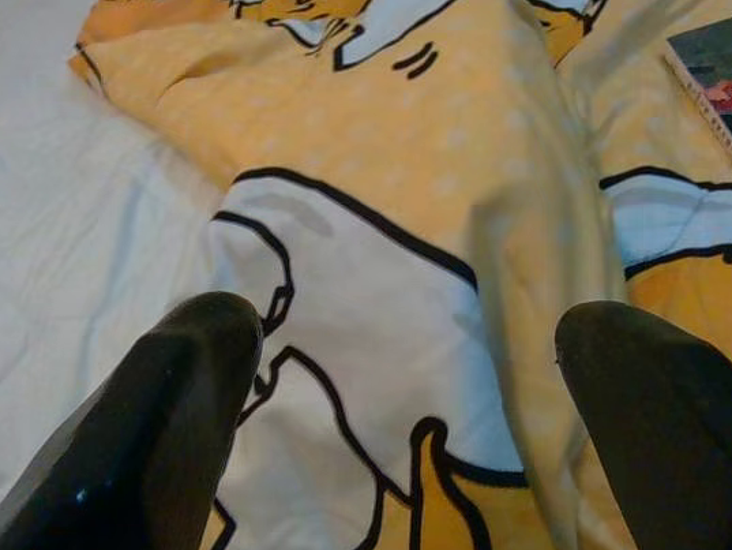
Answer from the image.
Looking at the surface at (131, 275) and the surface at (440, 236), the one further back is the surface at (131, 275).
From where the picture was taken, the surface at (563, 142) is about 24.2 centimetres away.
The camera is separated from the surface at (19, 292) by 35.4 centimetres.
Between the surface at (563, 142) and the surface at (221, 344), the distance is 20.2 centimetres.
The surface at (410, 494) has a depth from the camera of 20.4 centimetres.
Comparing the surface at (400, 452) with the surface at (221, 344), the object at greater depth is the surface at (400, 452).
